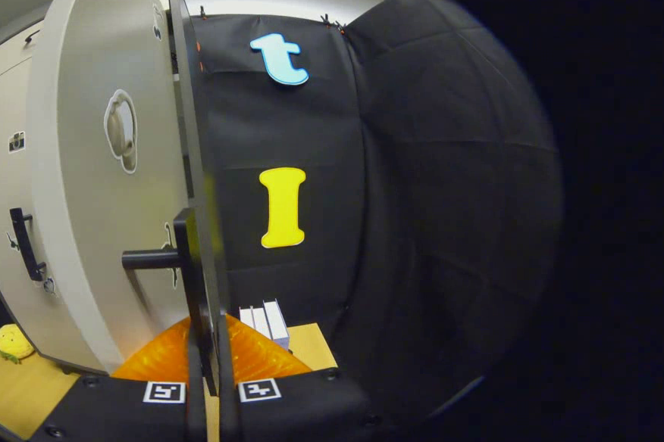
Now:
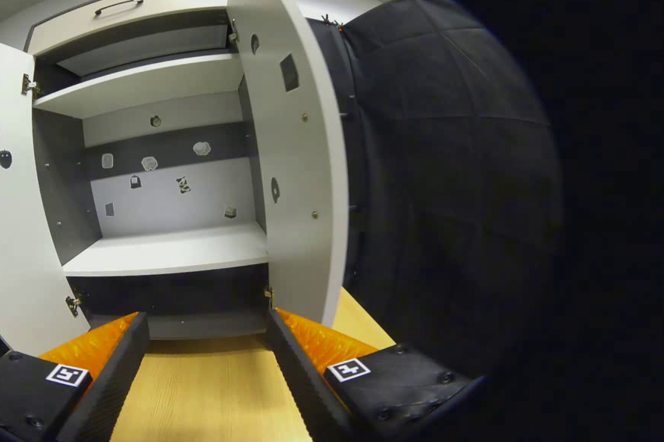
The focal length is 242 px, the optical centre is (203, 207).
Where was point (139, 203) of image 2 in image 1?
hidden
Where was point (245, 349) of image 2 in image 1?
hidden
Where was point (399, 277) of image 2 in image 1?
[389, 321]
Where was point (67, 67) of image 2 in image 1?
hidden
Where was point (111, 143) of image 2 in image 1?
hidden
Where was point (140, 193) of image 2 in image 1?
hidden
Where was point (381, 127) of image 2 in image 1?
[386, 151]
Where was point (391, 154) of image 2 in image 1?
[396, 184]
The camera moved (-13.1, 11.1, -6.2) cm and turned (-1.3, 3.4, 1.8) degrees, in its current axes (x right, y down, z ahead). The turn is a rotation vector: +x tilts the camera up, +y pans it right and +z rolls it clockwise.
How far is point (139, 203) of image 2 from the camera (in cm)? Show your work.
In image 1: hidden, so can't triangulate
Depth by eye ≈ 71.5 cm
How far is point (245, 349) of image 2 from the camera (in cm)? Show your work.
In image 1: hidden, so can't triangulate
Depth by eye ≈ 52.7 cm
